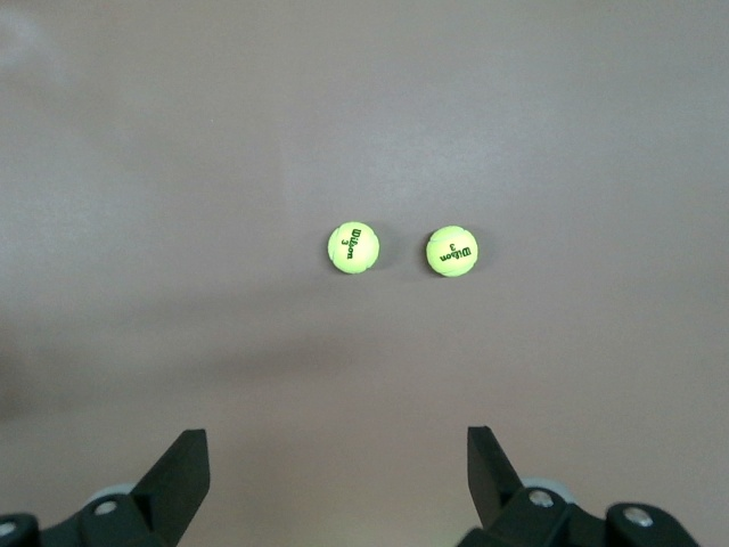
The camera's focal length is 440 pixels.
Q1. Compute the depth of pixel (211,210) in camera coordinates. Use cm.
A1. 61.7 centimetres

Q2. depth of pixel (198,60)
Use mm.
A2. 589 millimetres

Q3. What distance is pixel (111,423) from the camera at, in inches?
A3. 25.8 inches

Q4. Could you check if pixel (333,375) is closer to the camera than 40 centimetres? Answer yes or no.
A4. no

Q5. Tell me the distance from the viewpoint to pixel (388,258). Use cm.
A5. 63.2 centimetres

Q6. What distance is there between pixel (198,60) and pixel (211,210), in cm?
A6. 20.0 centimetres

